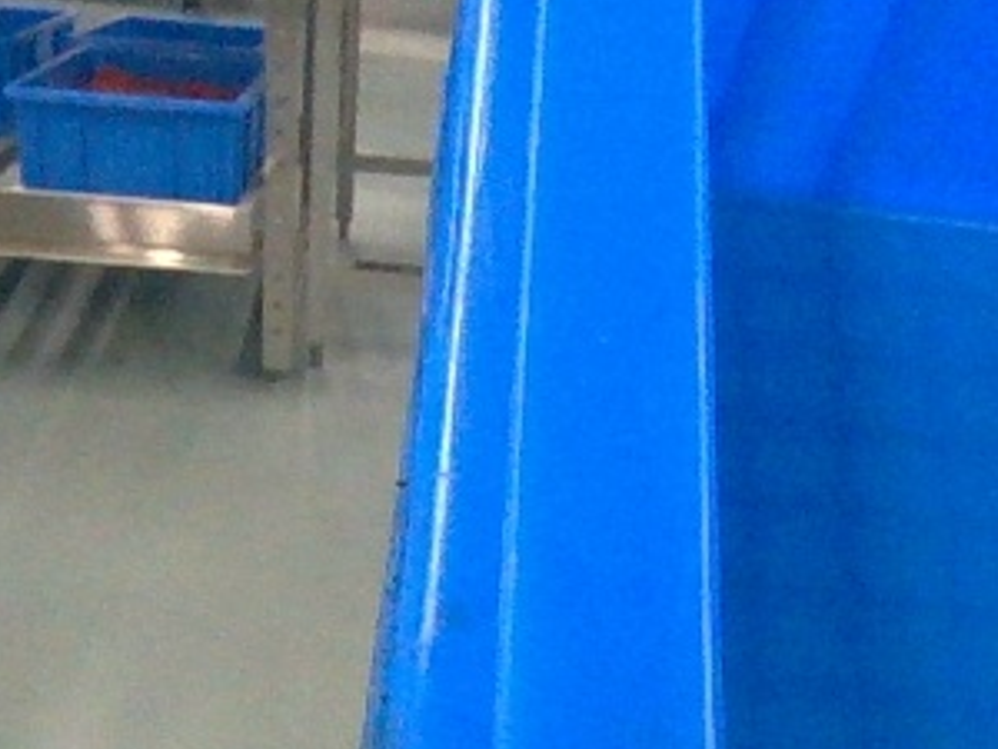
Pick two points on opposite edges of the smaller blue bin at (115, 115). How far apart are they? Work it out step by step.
True span ~ 33.2 cm
Endpoints: (13, 107), (261, 128)
Span in the image = sqrt((261 - 13)**2 + (128 - 107)**2) = 249 px
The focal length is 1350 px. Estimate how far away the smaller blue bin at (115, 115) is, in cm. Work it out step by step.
Distance from the camera = focal length * true span / span in the image = 1350 * 33.2 / 249 = 180.0 cm
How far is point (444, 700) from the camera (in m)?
0.093
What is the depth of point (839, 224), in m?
0.312
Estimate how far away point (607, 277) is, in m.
0.104
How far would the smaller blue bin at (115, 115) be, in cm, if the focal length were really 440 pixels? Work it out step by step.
Distance from the camera = focal length * true span / span in the image = 440 * 33.2 / 249 = 58.7 cm
